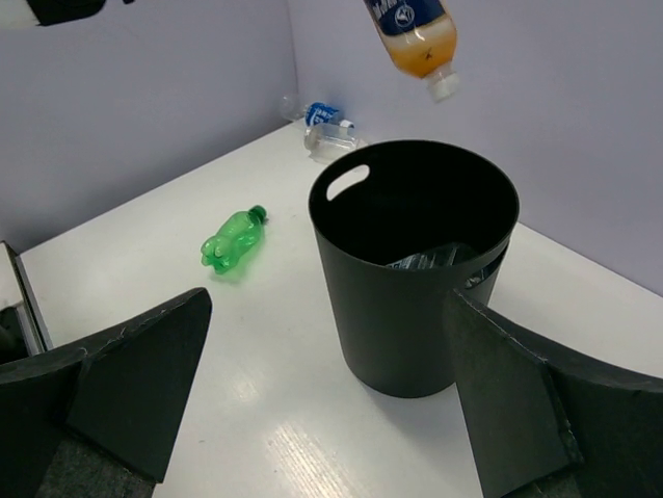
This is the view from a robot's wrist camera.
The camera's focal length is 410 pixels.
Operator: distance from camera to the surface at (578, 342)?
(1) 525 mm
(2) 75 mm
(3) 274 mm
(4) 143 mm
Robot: (1)
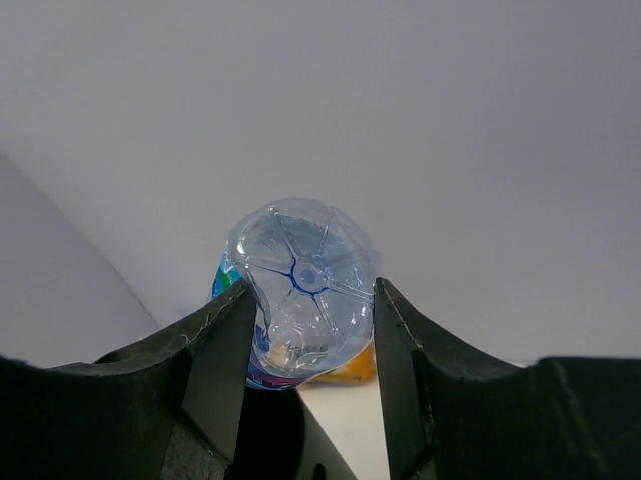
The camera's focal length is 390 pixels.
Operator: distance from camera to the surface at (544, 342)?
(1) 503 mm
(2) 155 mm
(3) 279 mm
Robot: (1)
